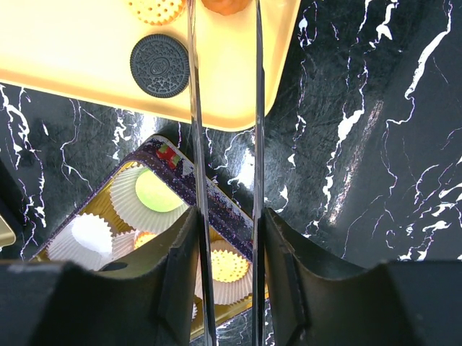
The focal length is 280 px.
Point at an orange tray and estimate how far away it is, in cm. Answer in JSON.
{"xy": [66, 48], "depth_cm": 22.0}
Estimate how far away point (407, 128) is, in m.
0.23
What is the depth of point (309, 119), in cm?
23.0
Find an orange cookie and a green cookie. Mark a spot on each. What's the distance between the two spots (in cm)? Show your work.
Orange cookie: pixel (154, 12), depth ≈ 19.5 cm
Green cookie: pixel (154, 194), depth ≈ 25.7 cm
Difference across the image ≈ 13.1 cm
Depth difference = 25.7 − 19.5 = 6.2 cm
Distance = √(difference across the image² + depth difference²) = √(13.1² + 6.2²) = 14.5 cm
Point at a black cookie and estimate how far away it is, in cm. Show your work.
Location: (159, 64)
Opposite edges: (156, 34), (162, 97)
Span in the image = √((162 − 156)² + (97 − 34)²) = 63 px
True span ≈ 4.4 cm
Distance from the camera = focal length × true span / span in the image = 280 × 4.4 / 63 = 19.6 cm
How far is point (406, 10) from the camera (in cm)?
19.2
